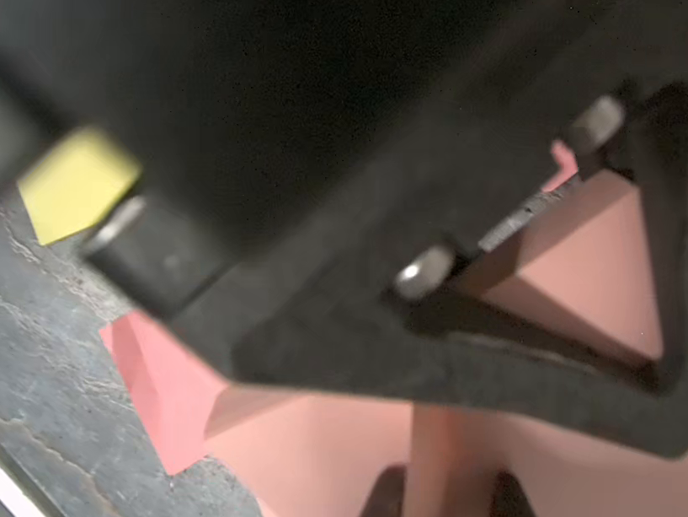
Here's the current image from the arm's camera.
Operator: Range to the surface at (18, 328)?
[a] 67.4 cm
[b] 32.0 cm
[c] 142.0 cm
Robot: b
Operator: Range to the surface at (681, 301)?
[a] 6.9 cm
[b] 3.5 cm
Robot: a
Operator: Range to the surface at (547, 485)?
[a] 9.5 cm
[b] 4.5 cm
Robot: a
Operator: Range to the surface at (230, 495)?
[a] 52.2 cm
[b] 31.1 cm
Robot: b
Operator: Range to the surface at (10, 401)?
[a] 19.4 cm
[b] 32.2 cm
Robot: b
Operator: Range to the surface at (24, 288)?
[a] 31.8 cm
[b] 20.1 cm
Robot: a
